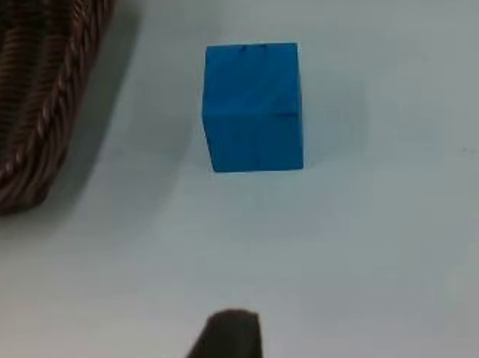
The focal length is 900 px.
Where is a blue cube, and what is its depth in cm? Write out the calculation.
Pixel: (250, 80)
Endpoints: (249, 44), (254, 169)
Span in the image = √((254 - 249)² + (169 - 44)²) = 125 px
Physical span ≈ 6.6 cm
Distance from the camera = focal length × physical span / span in the image = 900 × 6.6 / 125 = 47.5 cm
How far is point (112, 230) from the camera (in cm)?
46.6
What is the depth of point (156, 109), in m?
0.518
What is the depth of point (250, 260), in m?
0.451
